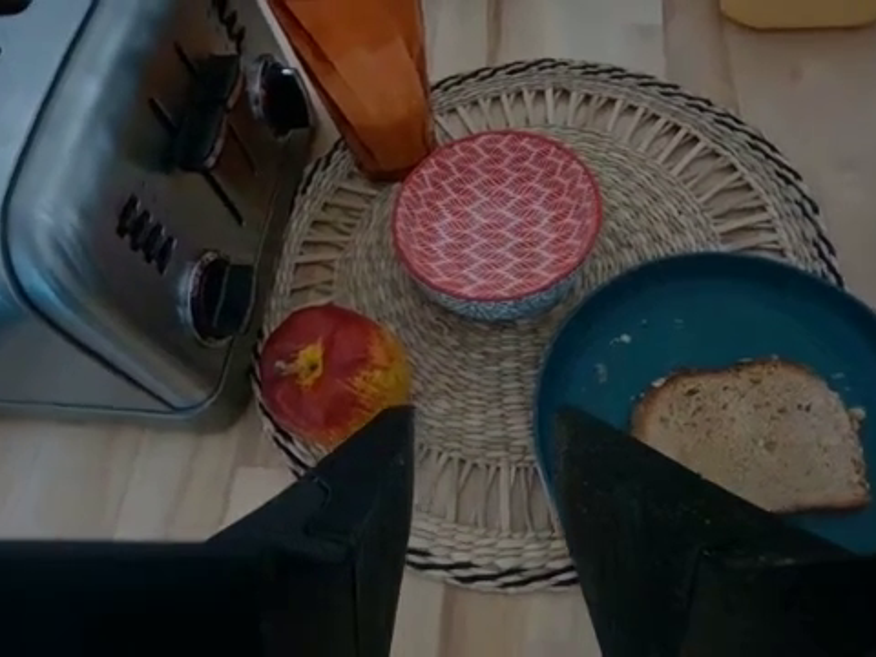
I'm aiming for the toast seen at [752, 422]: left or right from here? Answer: Right
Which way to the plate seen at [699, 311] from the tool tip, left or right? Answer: Right
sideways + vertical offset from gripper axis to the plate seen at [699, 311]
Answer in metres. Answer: 0.142 m right, 0.049 m down
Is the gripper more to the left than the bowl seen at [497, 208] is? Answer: Yes
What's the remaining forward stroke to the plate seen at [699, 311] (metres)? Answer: 0.233 m
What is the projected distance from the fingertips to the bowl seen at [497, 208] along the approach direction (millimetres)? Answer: 257 mm
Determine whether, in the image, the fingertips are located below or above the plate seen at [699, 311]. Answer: Below
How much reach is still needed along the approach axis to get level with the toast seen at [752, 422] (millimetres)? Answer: 181 mm
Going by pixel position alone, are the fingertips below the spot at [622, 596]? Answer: No
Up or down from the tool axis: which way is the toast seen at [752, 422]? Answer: Down
